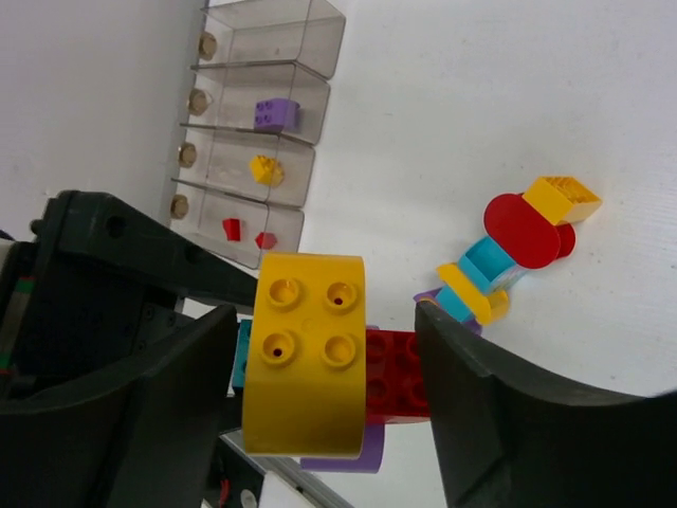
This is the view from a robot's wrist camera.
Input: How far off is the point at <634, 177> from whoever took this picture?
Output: approximately 12.1 in
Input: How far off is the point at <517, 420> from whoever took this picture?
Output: approximately 2.5 in
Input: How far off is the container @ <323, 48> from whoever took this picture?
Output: approximately 18.7 in
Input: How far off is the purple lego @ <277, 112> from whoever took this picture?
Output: approximately 19.4 in
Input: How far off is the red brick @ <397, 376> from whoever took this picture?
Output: approximately 5.4 in
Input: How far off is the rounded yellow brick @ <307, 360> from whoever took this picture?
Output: approximately 4.4 in
